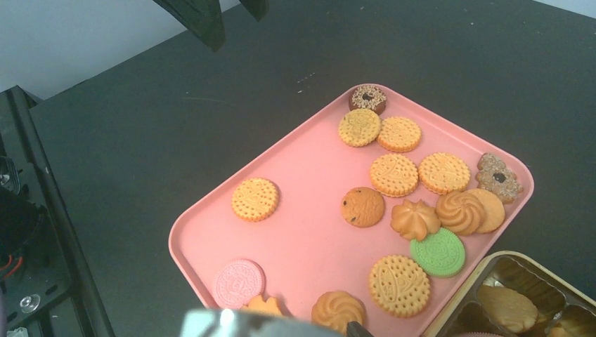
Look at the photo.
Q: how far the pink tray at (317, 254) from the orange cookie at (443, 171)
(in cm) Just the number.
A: 14.7
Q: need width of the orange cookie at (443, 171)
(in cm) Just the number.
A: 4.8
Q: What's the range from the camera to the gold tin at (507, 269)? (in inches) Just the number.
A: 8.3
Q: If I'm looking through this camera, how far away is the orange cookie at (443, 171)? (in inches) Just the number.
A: 11.6
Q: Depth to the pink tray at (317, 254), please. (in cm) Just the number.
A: 27.2
